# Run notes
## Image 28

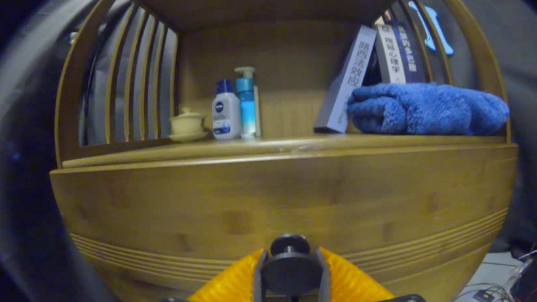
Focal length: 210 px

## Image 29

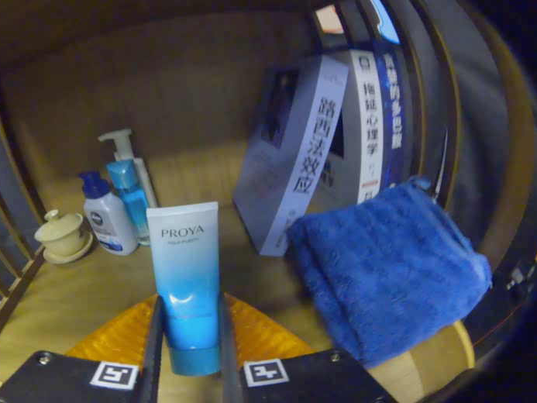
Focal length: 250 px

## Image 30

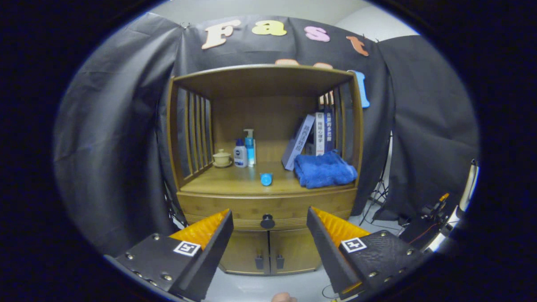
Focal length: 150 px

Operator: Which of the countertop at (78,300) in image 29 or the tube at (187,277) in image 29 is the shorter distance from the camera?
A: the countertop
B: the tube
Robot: B
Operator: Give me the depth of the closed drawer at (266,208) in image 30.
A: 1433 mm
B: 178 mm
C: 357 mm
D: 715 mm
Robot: C
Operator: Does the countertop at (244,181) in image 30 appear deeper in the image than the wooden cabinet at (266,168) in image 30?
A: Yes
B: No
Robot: B
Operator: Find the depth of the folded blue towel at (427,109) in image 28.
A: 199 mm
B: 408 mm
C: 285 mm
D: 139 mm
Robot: D
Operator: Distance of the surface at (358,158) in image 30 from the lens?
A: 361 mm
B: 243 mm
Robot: A
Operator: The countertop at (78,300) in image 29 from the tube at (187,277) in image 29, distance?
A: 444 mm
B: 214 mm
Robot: B
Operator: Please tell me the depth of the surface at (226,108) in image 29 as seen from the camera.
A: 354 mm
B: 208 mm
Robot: A
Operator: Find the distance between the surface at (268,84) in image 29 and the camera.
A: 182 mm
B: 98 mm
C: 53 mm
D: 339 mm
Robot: D
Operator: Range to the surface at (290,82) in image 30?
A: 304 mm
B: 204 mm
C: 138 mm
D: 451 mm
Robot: D
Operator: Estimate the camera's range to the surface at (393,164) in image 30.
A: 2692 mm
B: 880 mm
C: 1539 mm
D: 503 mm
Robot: B
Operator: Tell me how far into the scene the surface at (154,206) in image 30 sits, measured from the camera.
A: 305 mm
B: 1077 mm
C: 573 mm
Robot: C
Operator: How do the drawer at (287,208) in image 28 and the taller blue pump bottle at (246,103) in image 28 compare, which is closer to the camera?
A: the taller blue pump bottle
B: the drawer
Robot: B
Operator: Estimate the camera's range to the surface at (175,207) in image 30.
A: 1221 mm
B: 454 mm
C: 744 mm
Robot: C
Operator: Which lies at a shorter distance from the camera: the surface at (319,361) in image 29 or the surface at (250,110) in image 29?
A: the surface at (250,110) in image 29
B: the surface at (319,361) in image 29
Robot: B
